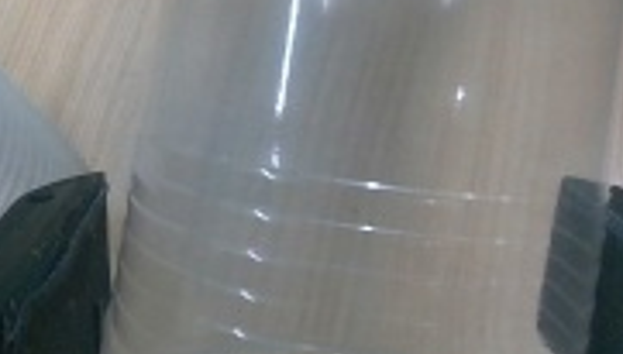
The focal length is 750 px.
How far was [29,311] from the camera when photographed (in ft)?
0.234

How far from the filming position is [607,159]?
0.201 metres

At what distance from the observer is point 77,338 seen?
0.086 metres

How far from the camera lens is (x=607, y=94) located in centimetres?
20.8
